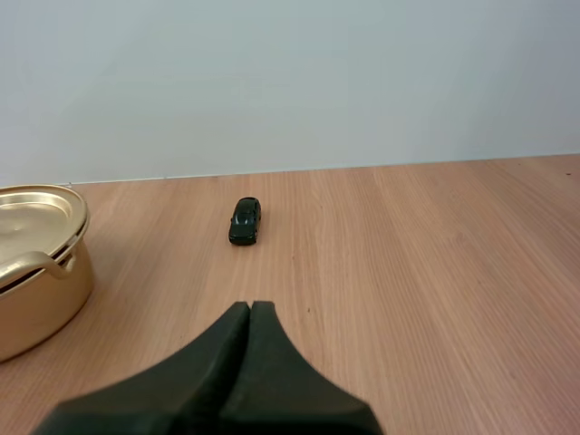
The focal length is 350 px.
Let's figure out how wide the car at pixel (246, 219) is. Tell me briefly. -> In reality, the car at pixel (246, 219) is 2.9 centimeters wide.
Depth of the pot at pixel (36, 263) from the viewer? Answer in a sentence. -> The z-distance from the camera to the pot at pixel (36, 263) is 22.4 centimeters.
Kindly provide the distance between the pot at pixel (36, 263) and the car at pixel (246, 219). Answer in a sentence. -> The segment joining the pot at pixel (36, 263) and the car at pixel (246, 219) has a length of 18.5 centimeters.
